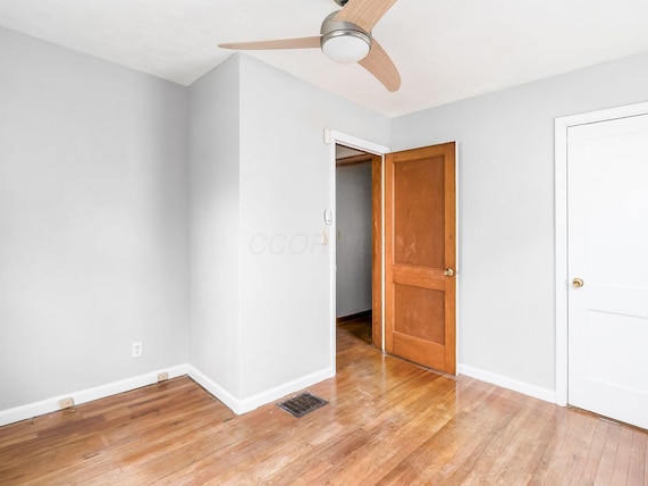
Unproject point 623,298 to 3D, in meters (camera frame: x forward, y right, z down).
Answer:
(2.41, 2.09, 0.38)

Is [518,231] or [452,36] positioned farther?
[518,231]

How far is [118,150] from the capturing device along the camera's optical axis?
271 cm

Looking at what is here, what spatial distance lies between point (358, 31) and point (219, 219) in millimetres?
1672

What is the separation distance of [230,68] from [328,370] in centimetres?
261

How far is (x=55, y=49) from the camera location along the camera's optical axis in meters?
2.40

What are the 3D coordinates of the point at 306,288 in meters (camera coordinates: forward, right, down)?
(2.92, -0.15, 0.39)

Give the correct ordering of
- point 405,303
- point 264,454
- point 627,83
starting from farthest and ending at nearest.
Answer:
point 405,303
point 627,83
point 264,454

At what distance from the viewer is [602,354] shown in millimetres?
2503

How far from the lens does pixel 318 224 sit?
2.99 meters

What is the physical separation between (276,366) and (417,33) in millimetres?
2542

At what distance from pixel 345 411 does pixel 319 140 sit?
7.17ft

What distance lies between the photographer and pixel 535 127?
2.77 meters

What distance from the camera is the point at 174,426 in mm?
2298

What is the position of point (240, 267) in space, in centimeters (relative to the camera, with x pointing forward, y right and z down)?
(248, -61, 18)

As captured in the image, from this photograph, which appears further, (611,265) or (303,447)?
(611,265)

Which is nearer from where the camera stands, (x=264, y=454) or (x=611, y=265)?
(x=264, y=454)

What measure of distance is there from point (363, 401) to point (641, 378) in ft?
6.25

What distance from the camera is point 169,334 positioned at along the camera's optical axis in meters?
3.02

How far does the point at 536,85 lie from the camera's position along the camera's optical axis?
2765mm

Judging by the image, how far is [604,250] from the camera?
2.48 m

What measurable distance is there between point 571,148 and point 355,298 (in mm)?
3469

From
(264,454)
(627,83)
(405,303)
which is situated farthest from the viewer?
(405,303)
